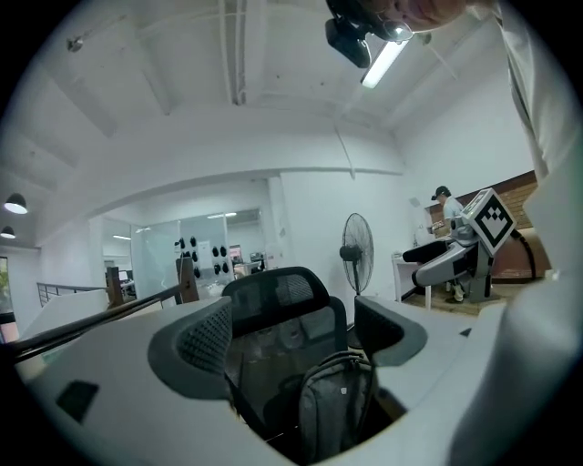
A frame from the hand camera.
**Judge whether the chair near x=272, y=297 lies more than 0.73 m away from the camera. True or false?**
false

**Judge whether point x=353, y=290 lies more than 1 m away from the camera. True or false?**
true

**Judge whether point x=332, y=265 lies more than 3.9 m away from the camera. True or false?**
false

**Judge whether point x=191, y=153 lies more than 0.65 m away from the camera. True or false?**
true

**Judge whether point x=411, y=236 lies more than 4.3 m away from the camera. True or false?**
false

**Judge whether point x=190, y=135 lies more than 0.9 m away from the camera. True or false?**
true

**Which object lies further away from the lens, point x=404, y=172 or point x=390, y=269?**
point x=404, y=172

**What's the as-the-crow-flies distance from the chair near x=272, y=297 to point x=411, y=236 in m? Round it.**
2.6 m

